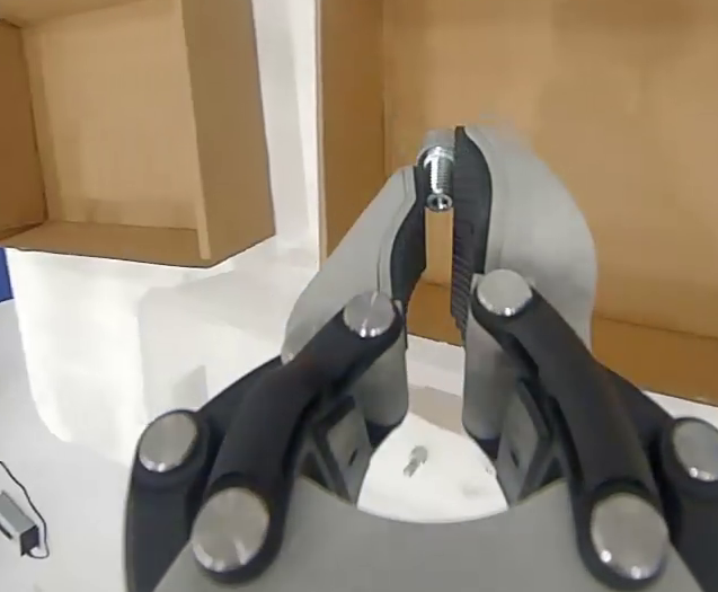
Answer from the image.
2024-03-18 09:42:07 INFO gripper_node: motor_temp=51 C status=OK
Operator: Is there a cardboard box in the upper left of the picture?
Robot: Yes, there is a cardboard box in the upper left.
Operator: From where this photo was taken, how far away is point 116,19?
Robot: 463 mm
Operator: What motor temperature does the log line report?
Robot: The log line reports a motor temperature of 51 C.
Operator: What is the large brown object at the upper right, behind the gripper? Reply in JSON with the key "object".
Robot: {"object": "cardboard box"}
Operator: From this vantage point, how far off is the small screw @ 440,182?
Robot: 119 mm
Operator: Give me the direct distance from point 440,339 to the small screw @ 440,182.
Robot: 201 mm
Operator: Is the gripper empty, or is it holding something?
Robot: The gripper is holding a small metal threaded part between its fingertips.
